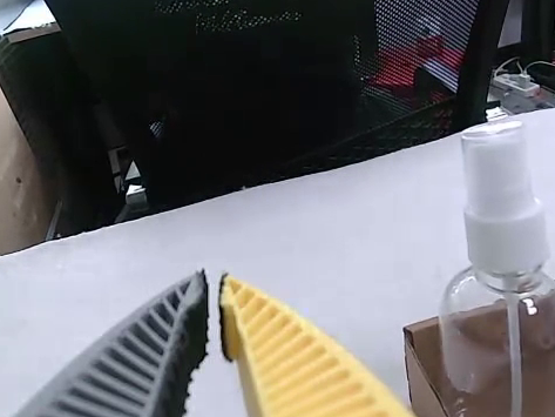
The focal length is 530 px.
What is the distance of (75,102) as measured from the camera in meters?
1.492

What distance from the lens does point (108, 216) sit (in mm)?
1414

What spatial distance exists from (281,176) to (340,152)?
0.078 m

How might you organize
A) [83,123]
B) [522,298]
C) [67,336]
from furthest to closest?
1. [83,123]
2. [67,336]
3. [522,298]

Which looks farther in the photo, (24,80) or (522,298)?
(24,80)

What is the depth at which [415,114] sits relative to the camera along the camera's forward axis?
626 millimetres

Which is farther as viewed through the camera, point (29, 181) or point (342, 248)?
point (29, 181)

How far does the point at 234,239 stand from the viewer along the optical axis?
15.33 inches

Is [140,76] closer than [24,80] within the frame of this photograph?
Yes

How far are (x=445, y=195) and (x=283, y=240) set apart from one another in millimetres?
122

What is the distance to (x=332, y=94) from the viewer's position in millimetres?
589

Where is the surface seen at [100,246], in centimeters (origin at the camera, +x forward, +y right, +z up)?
(40.5, -13.8, -2.9)

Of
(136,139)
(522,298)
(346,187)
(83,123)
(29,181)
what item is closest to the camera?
(522,298)

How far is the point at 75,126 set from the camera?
146.7 centimetres

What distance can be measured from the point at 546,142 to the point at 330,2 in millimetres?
230

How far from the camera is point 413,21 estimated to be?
54.3 cm

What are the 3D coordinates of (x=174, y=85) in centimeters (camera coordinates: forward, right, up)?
(54.2, -10.8, 12.9)

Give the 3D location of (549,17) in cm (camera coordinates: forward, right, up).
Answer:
(167.7, 83.9, 59.2)

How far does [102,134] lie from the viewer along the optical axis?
159.1 cm

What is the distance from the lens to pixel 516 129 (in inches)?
6.10

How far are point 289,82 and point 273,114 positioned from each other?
1.68 inches

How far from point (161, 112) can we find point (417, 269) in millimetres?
343

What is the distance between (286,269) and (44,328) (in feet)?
0.537
